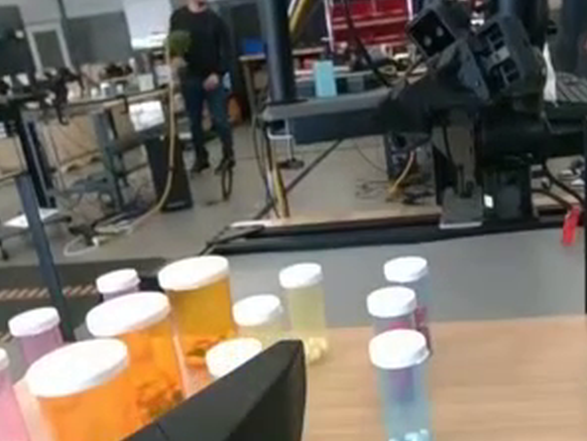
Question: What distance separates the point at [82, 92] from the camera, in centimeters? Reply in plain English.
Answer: The camera is separated from the point at [82, 92] by 382.1 cm.

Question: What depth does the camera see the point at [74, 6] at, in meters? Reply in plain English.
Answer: The point at [74, 6] sits 4.229 m from the camera.

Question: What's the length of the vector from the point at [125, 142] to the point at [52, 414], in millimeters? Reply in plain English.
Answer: The distance from the point at [125, 142] to the point at [52, 414] is 3460 mm.

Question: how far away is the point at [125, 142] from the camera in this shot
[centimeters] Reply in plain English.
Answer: Along the camera's viewing axis, the point at [125, 142] is 365.8 cm out.

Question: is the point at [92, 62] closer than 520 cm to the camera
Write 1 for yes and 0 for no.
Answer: 1

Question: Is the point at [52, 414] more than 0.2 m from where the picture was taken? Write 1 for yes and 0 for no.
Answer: 1

